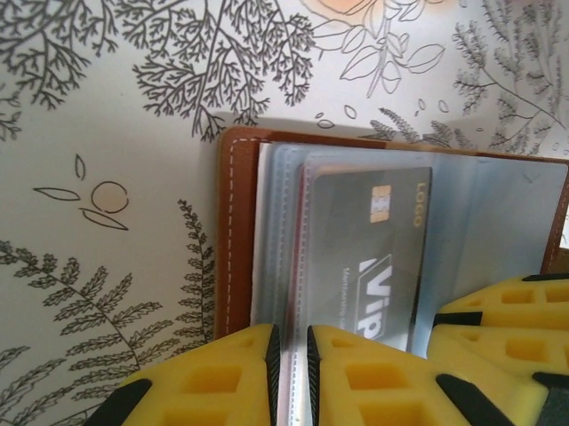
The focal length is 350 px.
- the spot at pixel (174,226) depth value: 3.3 inches
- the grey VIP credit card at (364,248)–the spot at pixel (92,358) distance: 3.0 inches
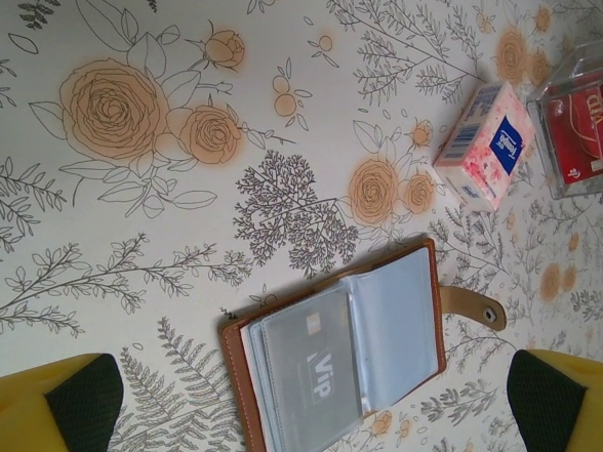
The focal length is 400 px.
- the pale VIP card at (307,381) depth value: 8.6 inches
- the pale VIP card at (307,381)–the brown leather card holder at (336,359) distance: 0.9 inches
